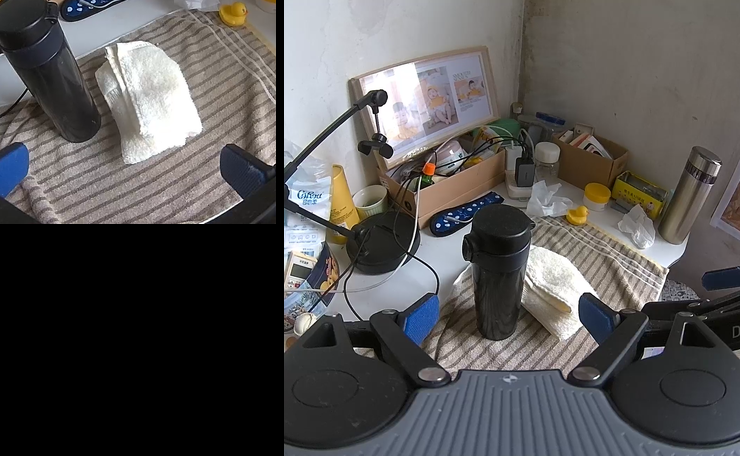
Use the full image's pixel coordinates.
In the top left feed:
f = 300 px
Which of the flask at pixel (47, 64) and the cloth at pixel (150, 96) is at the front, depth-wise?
The flask is nearer.

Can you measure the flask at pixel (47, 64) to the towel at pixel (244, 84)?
~28.5 cm

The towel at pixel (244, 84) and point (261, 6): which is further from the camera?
Point (261, 6) is more distant.

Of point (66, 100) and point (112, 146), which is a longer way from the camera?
Point (112, 146), I'd say.

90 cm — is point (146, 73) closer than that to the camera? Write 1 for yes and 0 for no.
1

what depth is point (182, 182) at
Point (182, 182) sits about 36.0 cm away.

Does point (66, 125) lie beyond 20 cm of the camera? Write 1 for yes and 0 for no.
1

